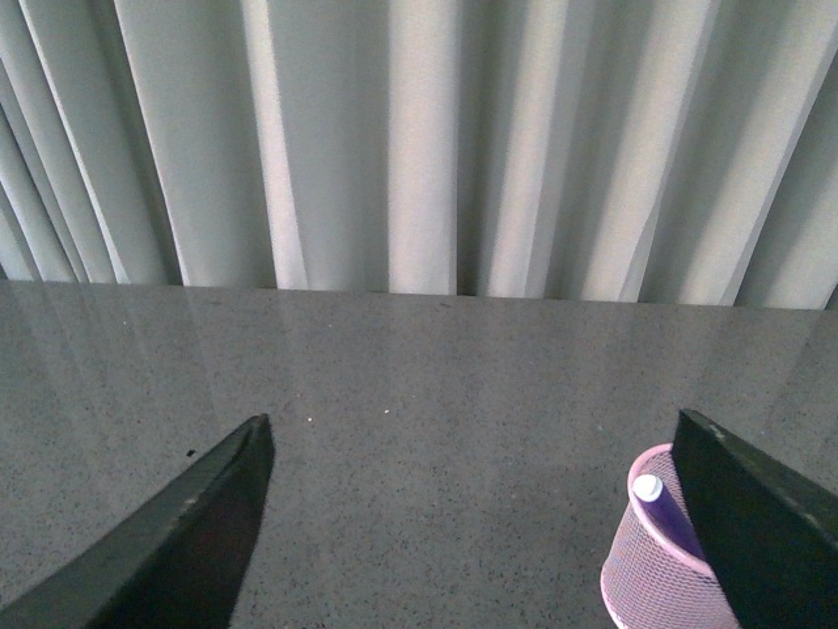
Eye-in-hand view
The left/right gap between the gripper fingers and the cup at <648, 570> measures 0.11 m to the right.
The cup at <648, 570> lies ahead of the gripper tips, along the gripper axis, by 0.10 m.
